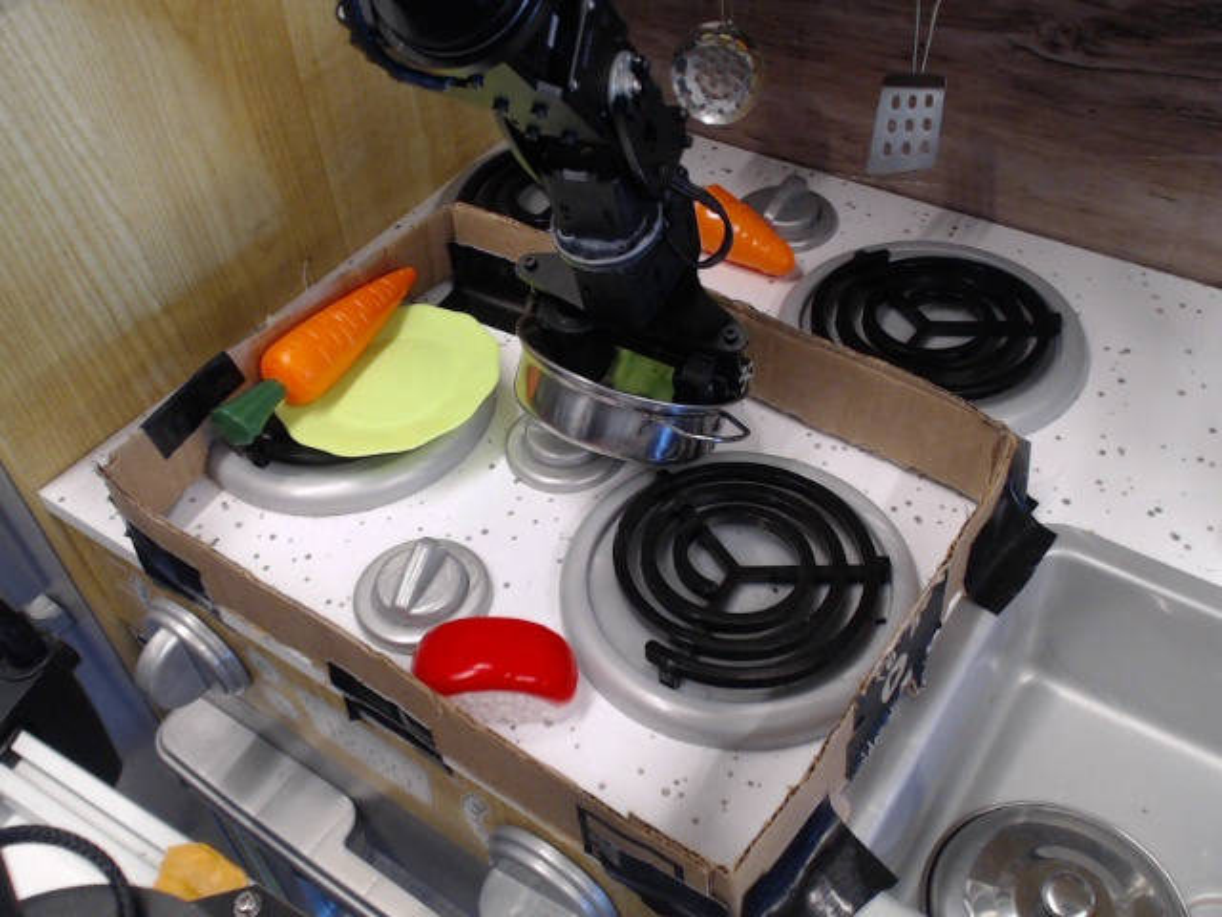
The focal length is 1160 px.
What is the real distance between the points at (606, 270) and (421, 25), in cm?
13.5
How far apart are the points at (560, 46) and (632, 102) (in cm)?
3.4
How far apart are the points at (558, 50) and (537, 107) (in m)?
0.017
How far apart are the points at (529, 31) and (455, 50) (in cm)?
1.9
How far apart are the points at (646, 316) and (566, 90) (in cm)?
12.3
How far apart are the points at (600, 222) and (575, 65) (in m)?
0.076
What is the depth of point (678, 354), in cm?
44.9
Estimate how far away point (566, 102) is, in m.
0.320
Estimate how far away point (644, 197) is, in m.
0.390
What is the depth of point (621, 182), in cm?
37.3
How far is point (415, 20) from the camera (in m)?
0.278
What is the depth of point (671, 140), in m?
0.386
